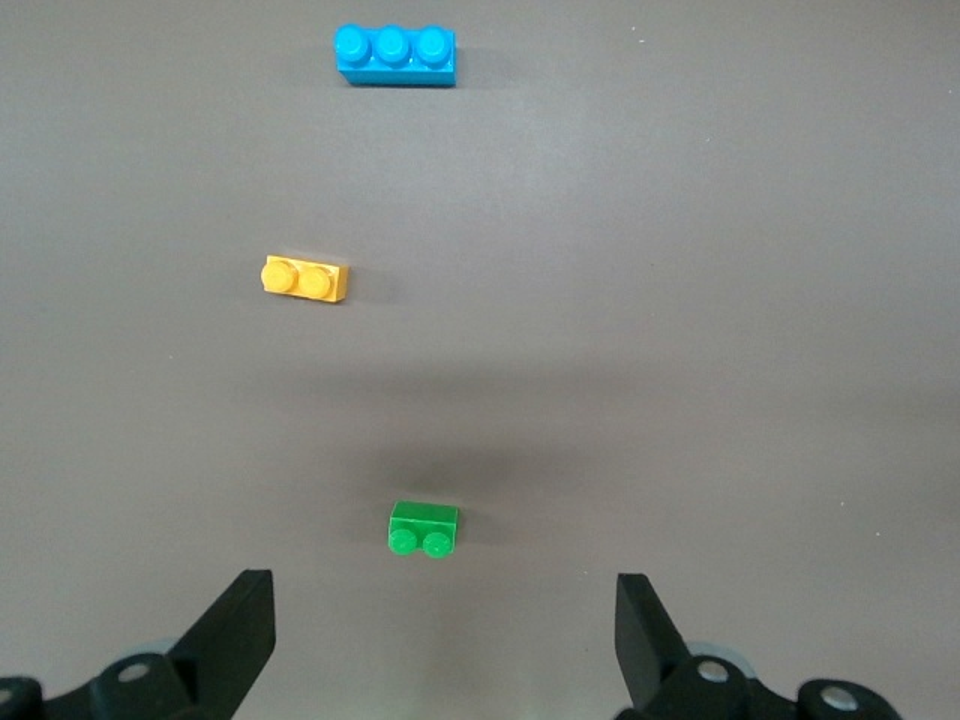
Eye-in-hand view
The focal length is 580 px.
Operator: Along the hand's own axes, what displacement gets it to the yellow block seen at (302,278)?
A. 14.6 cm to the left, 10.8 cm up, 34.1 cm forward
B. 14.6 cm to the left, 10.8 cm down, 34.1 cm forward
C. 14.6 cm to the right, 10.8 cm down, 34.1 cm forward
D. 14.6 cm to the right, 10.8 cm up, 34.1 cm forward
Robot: A. 14.6 cm to the left, 10.8 cm up, 34.1 cm forward
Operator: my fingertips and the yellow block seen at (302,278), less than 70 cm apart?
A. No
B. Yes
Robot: B. Yes
